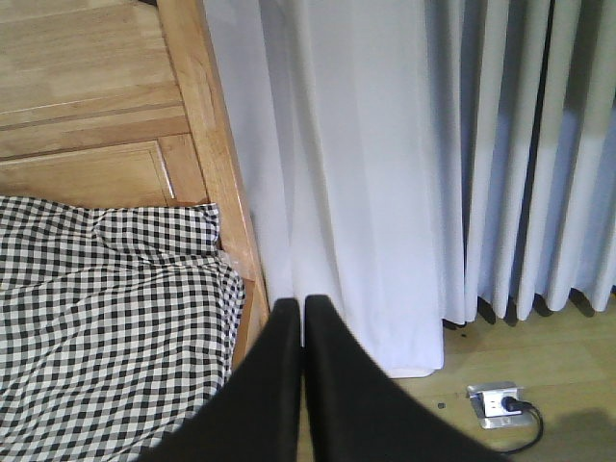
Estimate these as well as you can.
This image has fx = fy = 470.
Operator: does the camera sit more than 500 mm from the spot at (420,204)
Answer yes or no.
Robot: Yes.
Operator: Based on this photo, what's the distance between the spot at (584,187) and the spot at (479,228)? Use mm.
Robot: 254 mm.
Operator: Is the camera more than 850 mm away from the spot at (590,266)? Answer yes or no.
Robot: Yes.
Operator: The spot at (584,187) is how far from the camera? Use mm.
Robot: 1144 mm.
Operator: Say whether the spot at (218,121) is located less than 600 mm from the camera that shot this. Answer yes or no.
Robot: No.
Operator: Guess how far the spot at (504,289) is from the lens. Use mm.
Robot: 1282 mm.
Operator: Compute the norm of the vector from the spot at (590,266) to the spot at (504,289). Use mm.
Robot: 242 mm.
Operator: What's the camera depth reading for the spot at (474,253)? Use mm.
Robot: 1217 mm.
